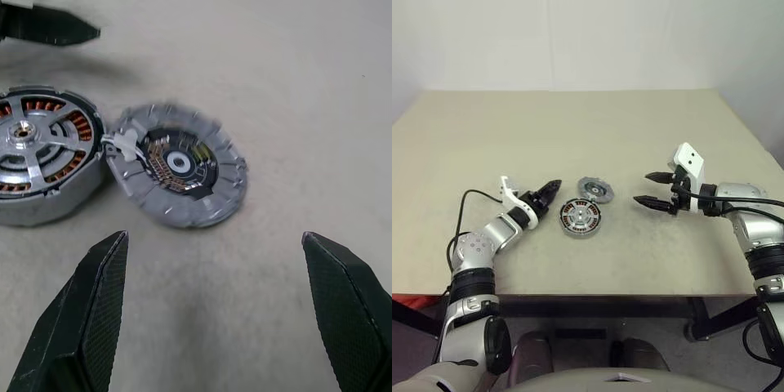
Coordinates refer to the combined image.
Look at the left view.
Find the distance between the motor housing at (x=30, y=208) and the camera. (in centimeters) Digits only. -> 15.9
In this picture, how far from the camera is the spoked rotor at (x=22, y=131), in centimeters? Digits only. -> 17.7
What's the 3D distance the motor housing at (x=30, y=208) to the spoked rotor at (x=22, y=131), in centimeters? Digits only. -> 4.9
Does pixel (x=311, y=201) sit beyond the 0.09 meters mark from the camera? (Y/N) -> Y.
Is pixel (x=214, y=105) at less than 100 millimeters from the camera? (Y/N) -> N.
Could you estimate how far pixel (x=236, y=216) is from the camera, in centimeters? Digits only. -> 19.1
